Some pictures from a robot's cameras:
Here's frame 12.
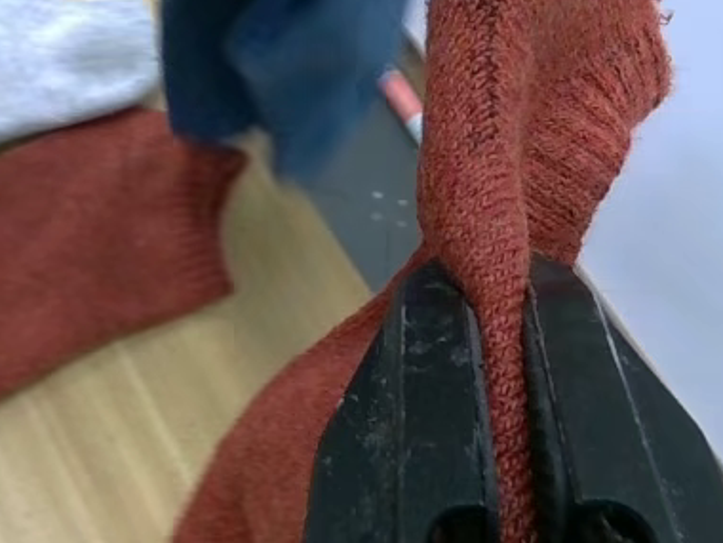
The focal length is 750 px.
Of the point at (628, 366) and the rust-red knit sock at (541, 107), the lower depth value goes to the point at (628, 366).
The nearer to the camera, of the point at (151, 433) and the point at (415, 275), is the point at (415, 275).
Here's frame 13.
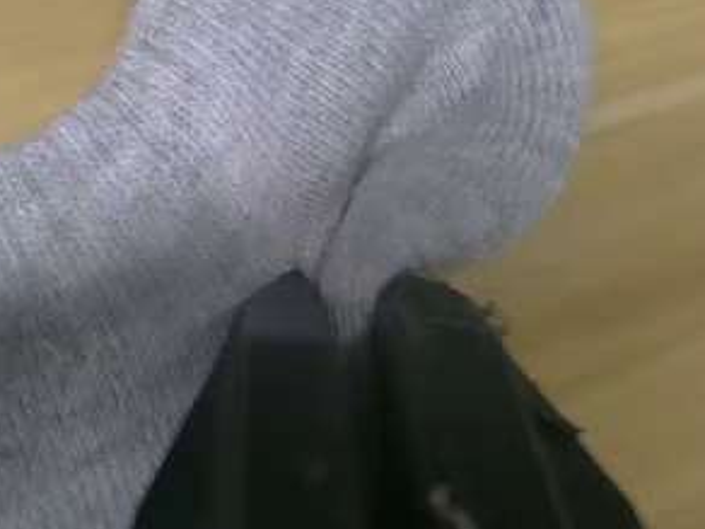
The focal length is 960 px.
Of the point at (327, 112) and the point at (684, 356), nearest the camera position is the point at (327, 112).
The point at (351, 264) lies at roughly 9.2cm from the camera.
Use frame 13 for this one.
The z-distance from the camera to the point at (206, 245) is 9.3cm.
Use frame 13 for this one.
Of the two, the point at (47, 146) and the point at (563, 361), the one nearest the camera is the point at (47, 146).
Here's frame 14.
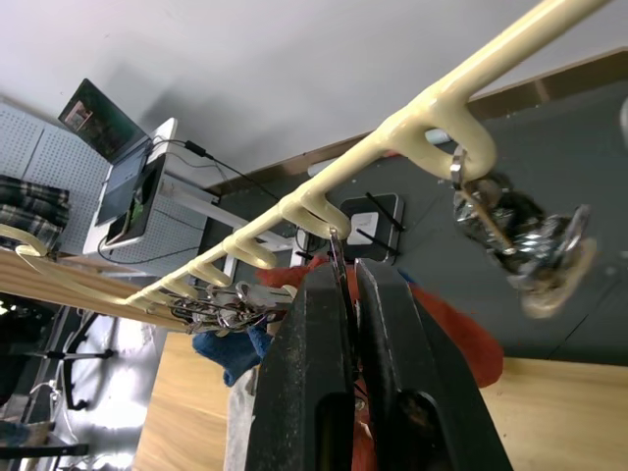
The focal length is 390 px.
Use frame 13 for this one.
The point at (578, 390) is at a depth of 11.2cm.
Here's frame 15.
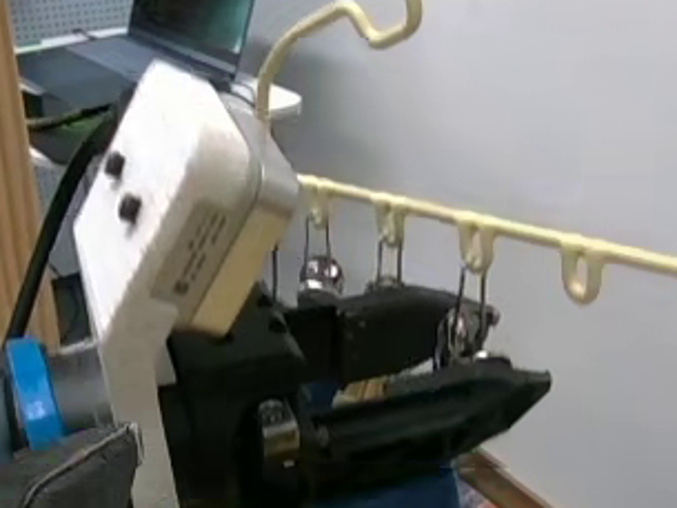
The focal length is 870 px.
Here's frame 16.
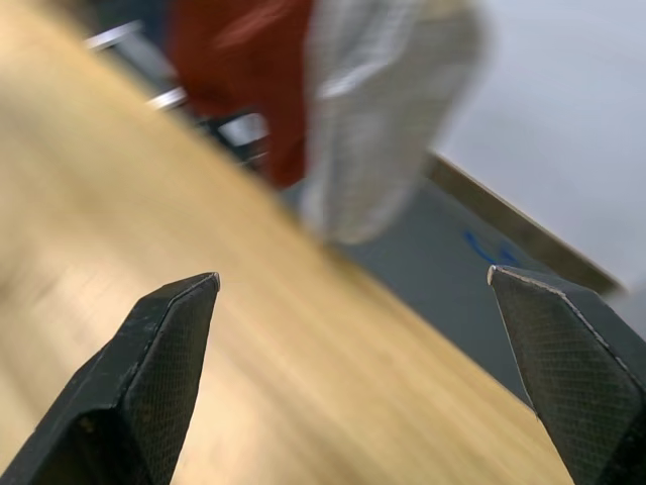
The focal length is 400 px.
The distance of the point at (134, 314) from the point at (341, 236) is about 21.7cm.
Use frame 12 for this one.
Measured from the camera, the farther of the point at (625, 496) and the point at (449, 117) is the point at (449, 117).
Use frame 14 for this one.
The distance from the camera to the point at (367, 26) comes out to 88.0cm.
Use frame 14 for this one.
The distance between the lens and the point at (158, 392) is 63.0cm.
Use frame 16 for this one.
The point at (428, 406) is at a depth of 25.8cm.
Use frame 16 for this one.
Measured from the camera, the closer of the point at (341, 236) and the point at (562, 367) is the point at (562, 367).
